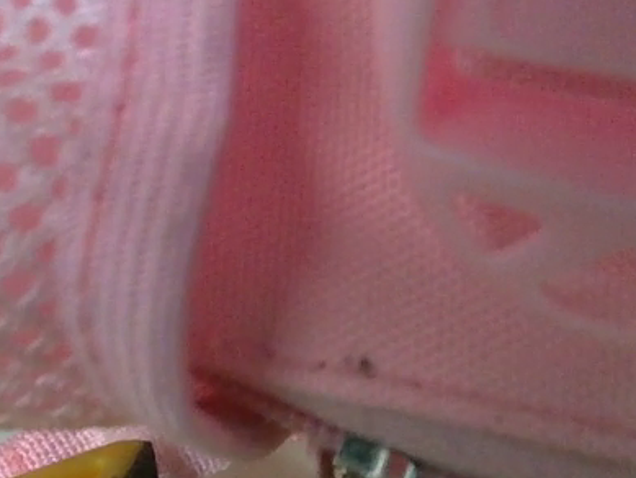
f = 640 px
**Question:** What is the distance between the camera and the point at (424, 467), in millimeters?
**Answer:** Its depth is about 56 mm.

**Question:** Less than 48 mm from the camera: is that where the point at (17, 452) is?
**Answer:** no

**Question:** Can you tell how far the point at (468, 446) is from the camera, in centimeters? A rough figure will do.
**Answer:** Looks like 5 cm.

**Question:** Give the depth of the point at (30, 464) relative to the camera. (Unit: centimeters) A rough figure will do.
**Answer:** Looks like 10 cm.

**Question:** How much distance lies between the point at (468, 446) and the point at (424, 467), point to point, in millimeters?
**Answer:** 4 mm or so.

